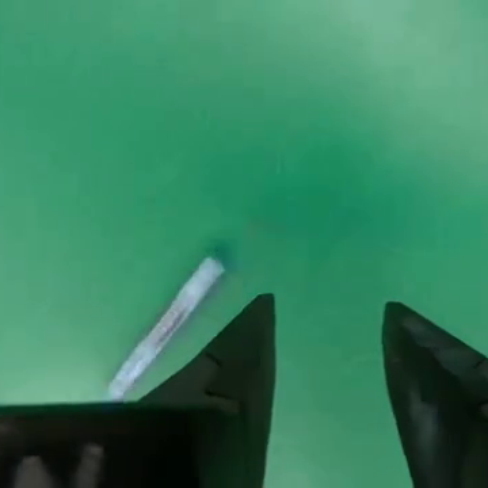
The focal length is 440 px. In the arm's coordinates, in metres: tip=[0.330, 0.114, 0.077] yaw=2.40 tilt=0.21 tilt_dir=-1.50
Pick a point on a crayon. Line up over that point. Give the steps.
Crayon: pixel (167, 330)
Going straight down, the gripper lands at: (342, 266)
Offset right in the picture ≈ -0.068 m
Offset up in the picture ≈ -0.027 m
Picture right, in the arm's axes = (cos(yaw), sin(yaw)) = (cos(2.40), sin(2.40)) = (-0.737, 0.675)
Picture up, in the arm's axes = (-sin(yaw), cos(yaw)) = (-0.675, -0.737)
Move = offset right × picture right + offset up × picture up = -0.068 × (-0.737, 0.675) + (-0.027) × (-0.675, -0.737) = (0.068, -0.026) m
Target = tip + move = (0.330, 0.114) + (0.068, -0.026) = (0.398, 0.088) m
Distance to move = √(0.068² + (-0.026)²) = 0.073 m
Lined up before the move (within 0.02 m)? 0.073 ≥ 0.02, so no
